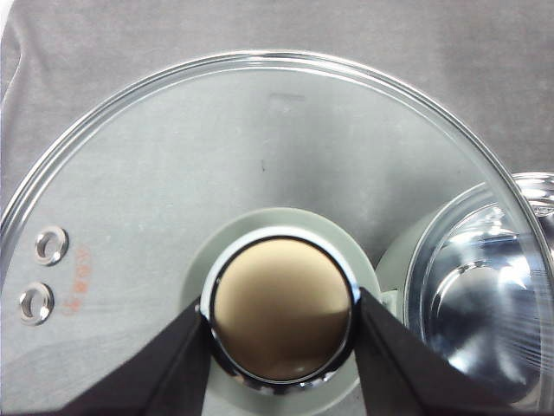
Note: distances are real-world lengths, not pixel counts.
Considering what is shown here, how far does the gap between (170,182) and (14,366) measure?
0.245 metres

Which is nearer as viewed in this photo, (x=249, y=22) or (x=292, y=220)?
(x=292, y=220)

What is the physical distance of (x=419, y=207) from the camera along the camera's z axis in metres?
0.458

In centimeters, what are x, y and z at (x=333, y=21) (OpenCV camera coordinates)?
(6.3, -26.0, 55.2)

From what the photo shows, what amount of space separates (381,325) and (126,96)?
0.141 m

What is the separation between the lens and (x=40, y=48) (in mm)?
534

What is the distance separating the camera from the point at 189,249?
441 millimetres

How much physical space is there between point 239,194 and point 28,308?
25.3 cm

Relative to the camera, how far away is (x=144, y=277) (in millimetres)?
429

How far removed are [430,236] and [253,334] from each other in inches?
9.66

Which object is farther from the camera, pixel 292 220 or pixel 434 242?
pixel 434 242

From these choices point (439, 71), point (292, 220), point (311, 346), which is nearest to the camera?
point (311, 346)

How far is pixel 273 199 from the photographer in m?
0.462

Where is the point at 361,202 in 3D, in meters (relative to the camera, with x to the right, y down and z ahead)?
(0.086, -0.006, 0.460)

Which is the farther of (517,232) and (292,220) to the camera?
(517,232)

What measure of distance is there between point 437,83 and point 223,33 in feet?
0.970

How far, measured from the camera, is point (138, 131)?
491 millimetres

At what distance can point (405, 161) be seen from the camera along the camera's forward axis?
477mm

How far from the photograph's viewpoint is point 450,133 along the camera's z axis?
0.609 ft

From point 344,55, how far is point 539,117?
259mm

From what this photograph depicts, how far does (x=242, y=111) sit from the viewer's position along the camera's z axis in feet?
1.649

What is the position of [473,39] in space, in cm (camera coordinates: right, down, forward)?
(25.2, -22.8, 53.7)

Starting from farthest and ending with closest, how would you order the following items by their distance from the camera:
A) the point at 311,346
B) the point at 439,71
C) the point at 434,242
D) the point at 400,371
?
the point at 439,71, the point at 434,242, the point at 311,346, the point at 400,371
